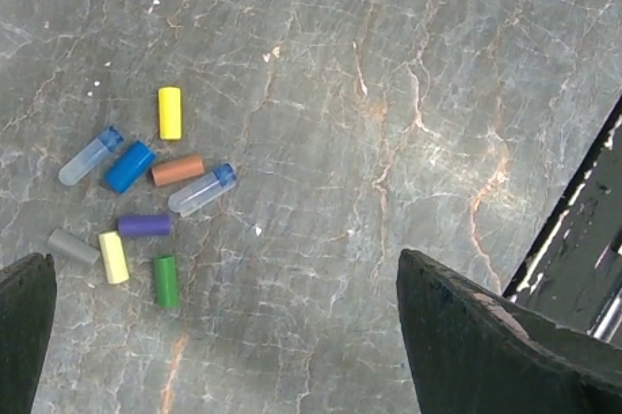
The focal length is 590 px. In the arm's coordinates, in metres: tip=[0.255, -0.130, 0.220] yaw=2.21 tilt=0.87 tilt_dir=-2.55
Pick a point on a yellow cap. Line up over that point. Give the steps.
Yellow cap: pixel (168, 94)
Spot straight below the gripper: (208, 218)
Gap right in the image ~ -0.024 m
Gap up in the image ~ 0.075 m
Image right, in the arm's axes = (cos(yaw), sin(yaw)) = (cos(2.21), sin(2.21)) = (-0.597, 0.803)
Image up, in the arm's axes = (-sin(yaw), cos(yaw)) = (-0.803, -0.597)
Move = gap right * image right + gap up * image up = -0.024 * (-0.597, 0.803) + 0.075 * (-0.803, -0.597) = (-0.046, -0.064) m
Target = tip + move = (0.255, -0.130) + (-0.046, -0.064) = (0.209, -0.194) m
Length of the move = sqrt((-0.046)**2 + (-0.064)**2) = 0.079 m
Lined up before moving (within 0.02 m)? 0.079 >= 0.02, so no
